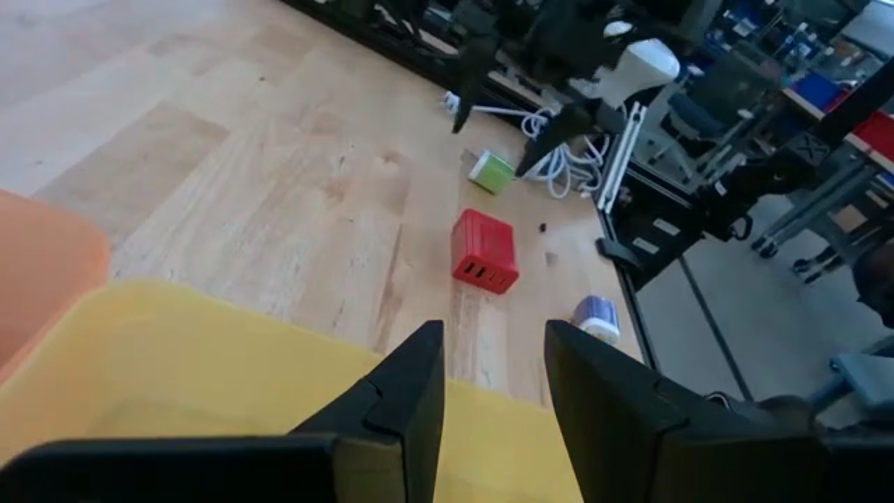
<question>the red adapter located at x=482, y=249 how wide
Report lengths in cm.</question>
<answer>5.2 cm</answer>
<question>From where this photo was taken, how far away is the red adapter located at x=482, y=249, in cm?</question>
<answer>33.4 cm</answer>
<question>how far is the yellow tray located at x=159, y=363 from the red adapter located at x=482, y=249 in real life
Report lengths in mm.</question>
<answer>216 mm</answer>
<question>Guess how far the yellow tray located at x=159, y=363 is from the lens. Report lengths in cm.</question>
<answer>17.3 cm</answer>
